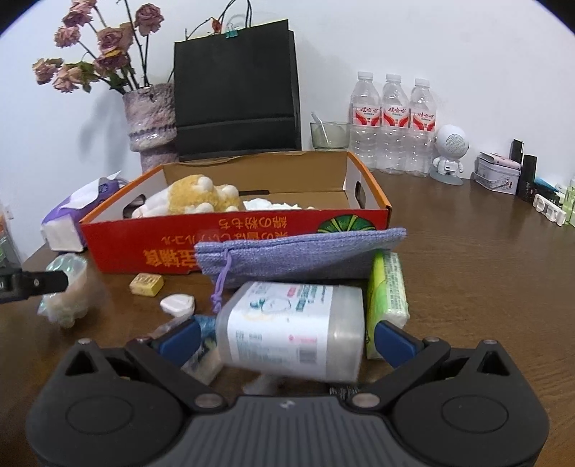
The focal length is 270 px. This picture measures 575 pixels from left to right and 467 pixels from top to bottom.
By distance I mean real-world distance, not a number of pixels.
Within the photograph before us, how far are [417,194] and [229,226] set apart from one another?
0.359 meters

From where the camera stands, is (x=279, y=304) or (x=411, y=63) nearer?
(x=279, y=304)

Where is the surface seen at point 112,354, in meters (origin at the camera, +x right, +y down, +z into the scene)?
(-0.060, 0.033, 0.073)

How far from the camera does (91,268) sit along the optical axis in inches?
11.21

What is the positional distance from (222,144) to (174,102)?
0.477ft

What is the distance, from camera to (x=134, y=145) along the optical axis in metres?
0.489

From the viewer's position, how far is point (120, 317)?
0.695 feet

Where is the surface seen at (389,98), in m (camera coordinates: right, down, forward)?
(0.208, -0.333, 0.451)

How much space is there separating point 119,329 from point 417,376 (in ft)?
0.769

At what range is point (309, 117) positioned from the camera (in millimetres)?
539

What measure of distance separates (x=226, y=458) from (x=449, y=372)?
0.075 m

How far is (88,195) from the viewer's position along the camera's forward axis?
32.1 centimetres

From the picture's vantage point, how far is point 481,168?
49.1 centimetres

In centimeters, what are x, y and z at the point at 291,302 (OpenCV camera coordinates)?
(0.2, 2.5, 15.4)

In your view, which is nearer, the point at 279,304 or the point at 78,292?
the point at 279,304

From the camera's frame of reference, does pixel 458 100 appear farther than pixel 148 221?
Yes

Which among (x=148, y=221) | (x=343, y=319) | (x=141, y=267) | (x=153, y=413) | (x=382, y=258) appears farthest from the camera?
(x=141, y=267)

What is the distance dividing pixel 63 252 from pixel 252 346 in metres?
0.404

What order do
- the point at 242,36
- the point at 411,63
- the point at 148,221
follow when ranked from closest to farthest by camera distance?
1. the point at 148,221
2. the point at 242,36
3. the point at 411,63

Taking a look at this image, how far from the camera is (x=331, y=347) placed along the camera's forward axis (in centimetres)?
13.1

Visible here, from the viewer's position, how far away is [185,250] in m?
0.242

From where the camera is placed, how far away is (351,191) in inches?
14.71

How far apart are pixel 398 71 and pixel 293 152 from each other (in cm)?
34.1
